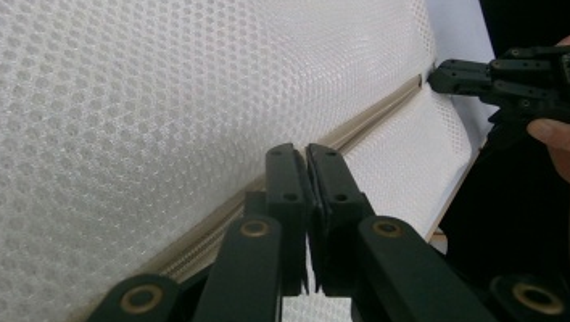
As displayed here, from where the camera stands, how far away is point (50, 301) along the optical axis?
8.7cm

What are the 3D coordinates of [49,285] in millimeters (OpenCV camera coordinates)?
(-61, 32, 87)

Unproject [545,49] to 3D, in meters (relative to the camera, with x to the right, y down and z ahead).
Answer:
(0.204, -0.088, 0.280)

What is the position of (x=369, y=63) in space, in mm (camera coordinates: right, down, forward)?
(51, -59, 213)

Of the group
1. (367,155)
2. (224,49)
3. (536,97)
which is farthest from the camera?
(536,97)

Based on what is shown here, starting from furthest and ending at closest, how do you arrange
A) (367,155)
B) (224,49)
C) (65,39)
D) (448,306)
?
(367,155) → (224,49) → (65,39) → (448,306)

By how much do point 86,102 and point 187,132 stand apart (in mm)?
33

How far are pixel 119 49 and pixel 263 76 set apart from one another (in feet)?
0.190

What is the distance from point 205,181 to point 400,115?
16.7 cm

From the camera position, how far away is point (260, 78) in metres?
0.144

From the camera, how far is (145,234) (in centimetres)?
9.6

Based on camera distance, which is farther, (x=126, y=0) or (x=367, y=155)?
(x=367, y=155)

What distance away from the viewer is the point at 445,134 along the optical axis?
0.294 m

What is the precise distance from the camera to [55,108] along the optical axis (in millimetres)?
91

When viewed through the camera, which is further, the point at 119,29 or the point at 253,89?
the point at 253,89

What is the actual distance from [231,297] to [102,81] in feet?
0.260

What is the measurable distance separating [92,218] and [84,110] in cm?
3.1

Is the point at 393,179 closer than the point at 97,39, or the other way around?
the point at 97,39

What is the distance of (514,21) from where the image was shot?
1.577 feet

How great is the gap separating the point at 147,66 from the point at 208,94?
2.3cm

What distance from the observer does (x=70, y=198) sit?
0.092 m

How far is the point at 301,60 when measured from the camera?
0.542 feet

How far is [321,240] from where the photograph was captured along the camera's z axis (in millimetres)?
84
